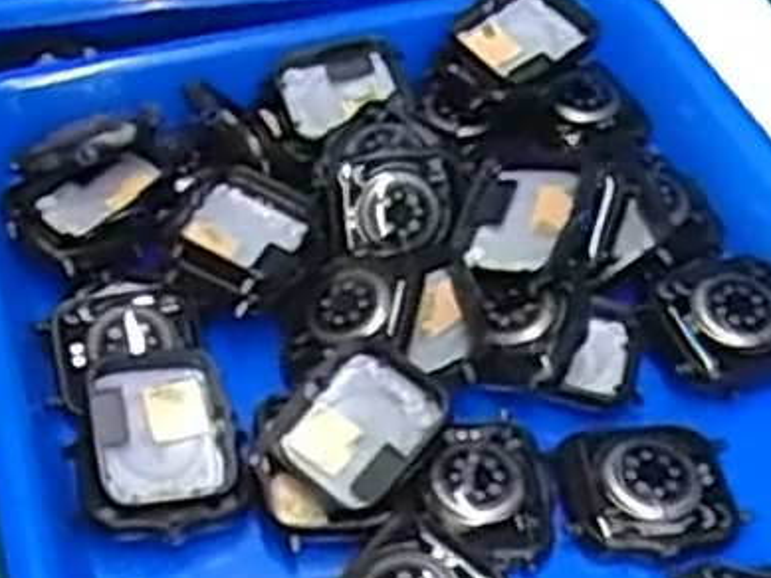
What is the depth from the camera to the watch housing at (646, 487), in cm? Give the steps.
Edges: (557, 493), (732, 493)
True size across the line of sight: about 4.6 cm
Size in the image = 732 - 557 = 175 px
Focal length: about 1340 px
Depth = focal length * true size / size in the image = 1340 * 4.6 / 175 = 35.2 cm
